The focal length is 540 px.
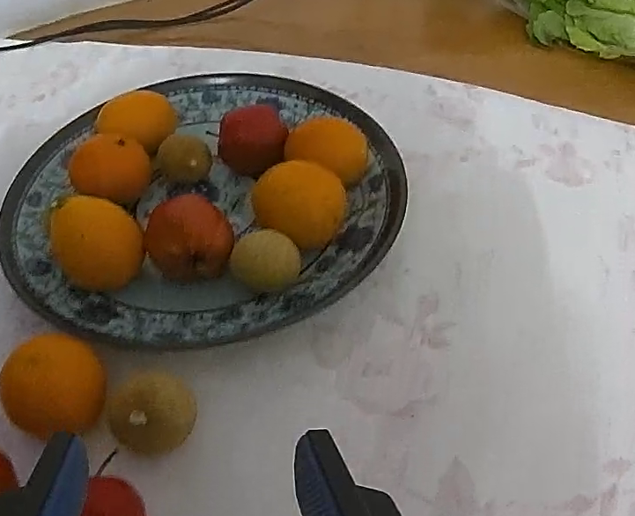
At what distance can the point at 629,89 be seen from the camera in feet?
1.12

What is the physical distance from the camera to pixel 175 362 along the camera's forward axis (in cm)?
18.4

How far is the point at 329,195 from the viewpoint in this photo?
198 mm

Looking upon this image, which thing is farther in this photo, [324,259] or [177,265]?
[324,259]

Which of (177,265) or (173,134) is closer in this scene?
(177,265)

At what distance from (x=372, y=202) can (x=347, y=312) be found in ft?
0.17

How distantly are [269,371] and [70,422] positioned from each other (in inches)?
2.71

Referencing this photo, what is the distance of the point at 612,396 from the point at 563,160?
0.14m

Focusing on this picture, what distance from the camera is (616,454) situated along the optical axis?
0.16 metres

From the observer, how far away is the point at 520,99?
30.8 centimetres

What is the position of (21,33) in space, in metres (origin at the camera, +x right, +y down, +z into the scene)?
(-0.262, -0.219, 0.422)

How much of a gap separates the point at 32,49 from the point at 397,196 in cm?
34.1

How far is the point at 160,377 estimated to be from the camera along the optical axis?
0.508 ft

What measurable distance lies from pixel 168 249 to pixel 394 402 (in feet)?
0.31

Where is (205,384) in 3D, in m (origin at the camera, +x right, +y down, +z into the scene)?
(-0.037, 0.043, 0.179)

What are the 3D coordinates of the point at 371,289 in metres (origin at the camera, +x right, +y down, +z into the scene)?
(0.021, 0.012, 0.208)

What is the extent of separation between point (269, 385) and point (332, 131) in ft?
0.35

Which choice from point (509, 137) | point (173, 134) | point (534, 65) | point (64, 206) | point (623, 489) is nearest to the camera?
point (623, 489)

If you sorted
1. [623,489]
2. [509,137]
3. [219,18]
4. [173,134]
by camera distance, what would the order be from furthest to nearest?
[219,18] → [509,137] → [173,134] → [623,489]

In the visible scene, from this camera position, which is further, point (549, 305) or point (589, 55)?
point (589, 55)

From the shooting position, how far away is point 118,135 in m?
0.22

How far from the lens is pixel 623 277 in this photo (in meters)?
0.21

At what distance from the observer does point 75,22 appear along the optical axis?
16.74 inches
